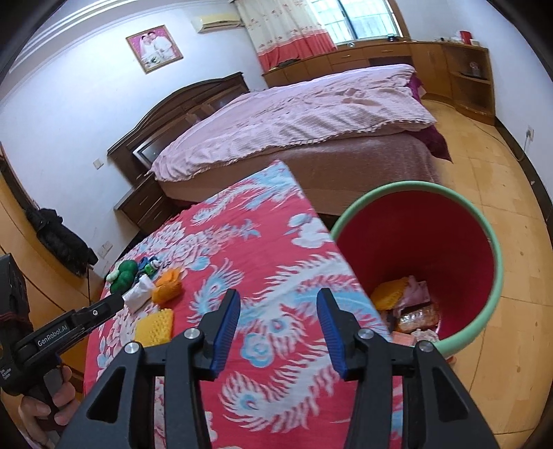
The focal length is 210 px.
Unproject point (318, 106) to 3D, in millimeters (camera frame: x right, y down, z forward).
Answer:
(195, -628, 841)

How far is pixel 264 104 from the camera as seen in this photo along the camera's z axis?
5.052ft

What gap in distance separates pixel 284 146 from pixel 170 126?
1768mm

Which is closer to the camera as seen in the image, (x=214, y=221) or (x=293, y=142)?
(x=214, y=221)

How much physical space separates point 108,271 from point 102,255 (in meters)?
0.179

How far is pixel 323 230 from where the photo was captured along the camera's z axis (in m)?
0.250

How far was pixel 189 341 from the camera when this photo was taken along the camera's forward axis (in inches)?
2.82

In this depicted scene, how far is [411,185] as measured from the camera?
260 mm

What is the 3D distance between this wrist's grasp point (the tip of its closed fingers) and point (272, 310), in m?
0.084

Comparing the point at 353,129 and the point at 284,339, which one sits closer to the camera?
the point at 284,339

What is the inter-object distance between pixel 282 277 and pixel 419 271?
311 mm

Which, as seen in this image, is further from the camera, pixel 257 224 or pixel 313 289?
pixel 257 224

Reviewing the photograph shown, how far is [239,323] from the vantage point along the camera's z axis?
210mm

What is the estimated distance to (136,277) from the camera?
14.43 inches

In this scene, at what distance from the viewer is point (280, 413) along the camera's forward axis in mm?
130

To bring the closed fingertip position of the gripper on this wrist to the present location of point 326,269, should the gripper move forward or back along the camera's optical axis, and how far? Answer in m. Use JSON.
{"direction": "forward", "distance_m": 0.082}

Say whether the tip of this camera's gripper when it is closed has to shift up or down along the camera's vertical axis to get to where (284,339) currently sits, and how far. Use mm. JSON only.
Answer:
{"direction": "down", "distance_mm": 54}

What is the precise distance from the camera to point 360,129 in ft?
1.851

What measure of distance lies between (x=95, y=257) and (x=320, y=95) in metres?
2.003

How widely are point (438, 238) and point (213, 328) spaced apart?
0.348 meters

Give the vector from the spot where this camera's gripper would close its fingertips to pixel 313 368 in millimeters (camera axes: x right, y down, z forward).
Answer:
(29, 69, 20)

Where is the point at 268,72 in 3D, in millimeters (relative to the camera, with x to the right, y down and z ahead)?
(-138, -2667, 2602)

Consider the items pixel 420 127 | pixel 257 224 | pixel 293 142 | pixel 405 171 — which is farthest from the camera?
pixel 293 142

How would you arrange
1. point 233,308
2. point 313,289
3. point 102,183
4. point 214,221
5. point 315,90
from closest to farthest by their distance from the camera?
point 233,308
point 313,289
point 214,221
point 315,90
point 102,183

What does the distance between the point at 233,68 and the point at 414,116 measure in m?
2.947

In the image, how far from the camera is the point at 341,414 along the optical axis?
11.3 centimetres

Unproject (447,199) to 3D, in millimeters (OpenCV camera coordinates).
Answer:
(239, -57, 224)
